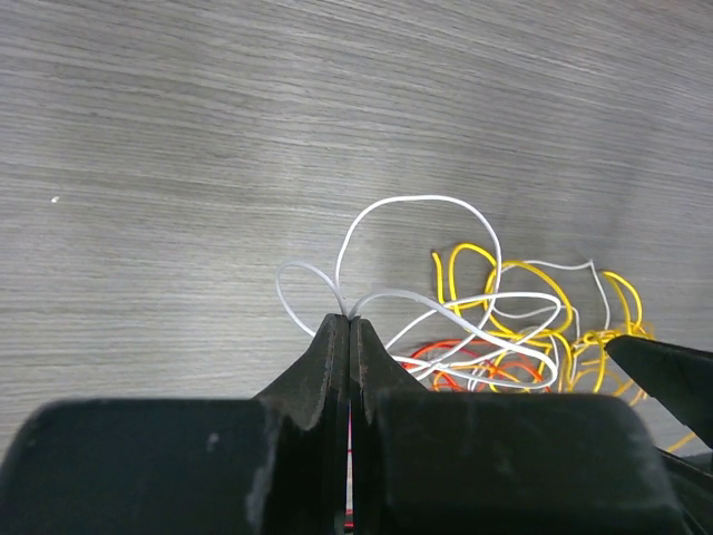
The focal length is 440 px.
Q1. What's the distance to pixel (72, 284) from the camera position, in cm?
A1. 21.3 centimetres

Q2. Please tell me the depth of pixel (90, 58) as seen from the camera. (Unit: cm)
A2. 18.5 centimetres

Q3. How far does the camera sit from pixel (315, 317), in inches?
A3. 10.4 inches

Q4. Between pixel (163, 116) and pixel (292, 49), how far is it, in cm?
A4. 6.9 centimetres

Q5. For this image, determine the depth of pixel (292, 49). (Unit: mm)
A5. 211 millimetres

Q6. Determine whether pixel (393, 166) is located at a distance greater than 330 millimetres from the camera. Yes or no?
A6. no

